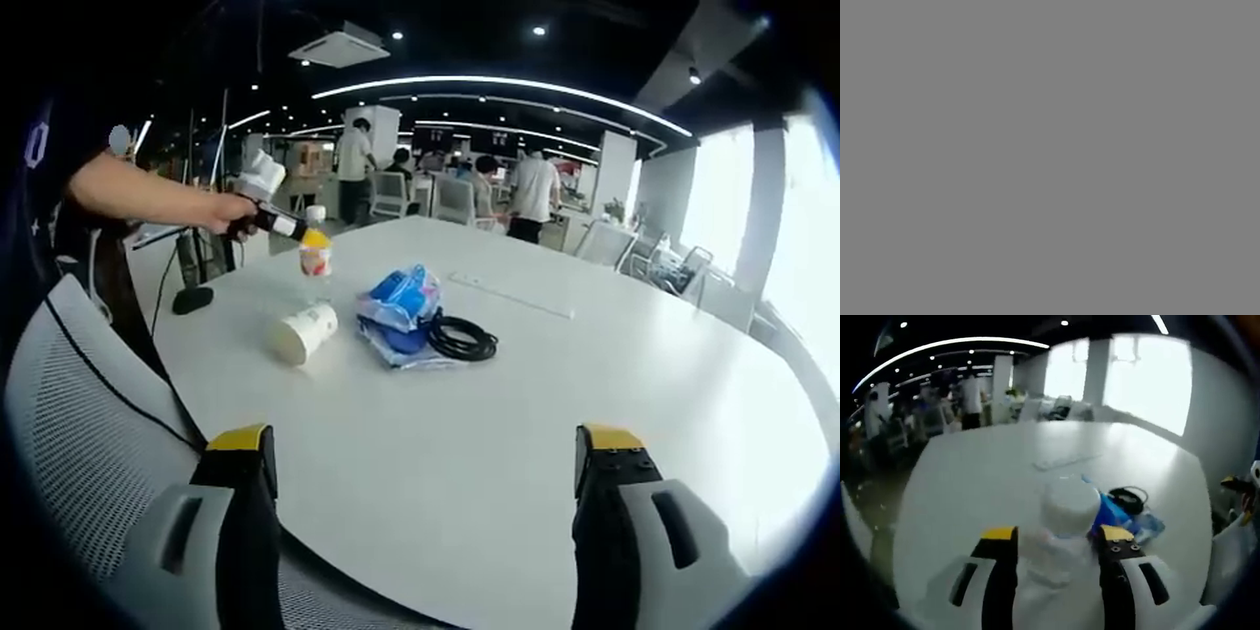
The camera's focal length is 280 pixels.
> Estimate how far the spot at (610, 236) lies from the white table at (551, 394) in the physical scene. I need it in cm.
149.6 centimetres
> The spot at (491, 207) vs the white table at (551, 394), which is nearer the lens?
the white table at (551, 394)
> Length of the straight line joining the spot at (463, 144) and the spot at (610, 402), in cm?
348.8 centimetres
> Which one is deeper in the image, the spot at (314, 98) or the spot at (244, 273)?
the spot at (314, 98)
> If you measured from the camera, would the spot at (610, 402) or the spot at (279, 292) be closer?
the spot at (610, 402)
